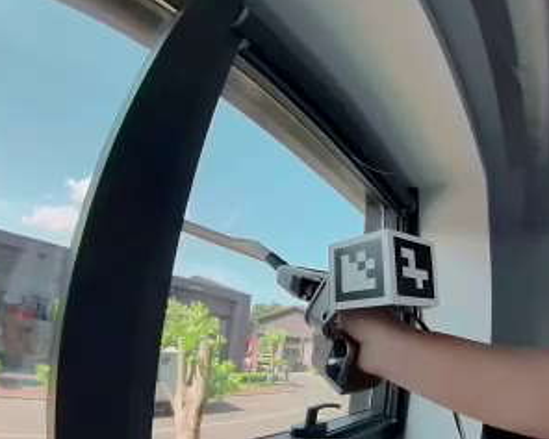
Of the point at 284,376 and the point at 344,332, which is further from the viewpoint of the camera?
the point at 284,376

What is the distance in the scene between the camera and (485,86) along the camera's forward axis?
0.820 metres

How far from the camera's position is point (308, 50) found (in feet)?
2.153

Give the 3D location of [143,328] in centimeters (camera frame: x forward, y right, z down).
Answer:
(29.5, -15.4, 11.8)

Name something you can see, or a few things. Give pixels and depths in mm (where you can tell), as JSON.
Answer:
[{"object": "shaft", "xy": [230, 243]}, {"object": "mullion", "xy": [128, 239], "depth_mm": 307}]

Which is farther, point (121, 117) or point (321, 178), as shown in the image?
point (321, 178)

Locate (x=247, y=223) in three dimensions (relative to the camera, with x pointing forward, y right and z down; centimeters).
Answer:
(59.4, -5.6, 0.7)

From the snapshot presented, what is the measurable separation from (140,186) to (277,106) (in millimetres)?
477

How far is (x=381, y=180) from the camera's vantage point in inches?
33.95

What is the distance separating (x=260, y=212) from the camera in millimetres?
629

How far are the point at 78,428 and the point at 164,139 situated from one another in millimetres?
348

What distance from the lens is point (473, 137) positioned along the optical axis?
2.473ft

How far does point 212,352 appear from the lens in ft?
1.514

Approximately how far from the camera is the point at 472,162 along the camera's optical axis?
0.842 metres

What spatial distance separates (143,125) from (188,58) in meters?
0.145

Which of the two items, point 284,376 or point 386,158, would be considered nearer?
point 284,376

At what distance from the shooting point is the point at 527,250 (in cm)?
143.4

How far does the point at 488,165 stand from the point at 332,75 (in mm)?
955
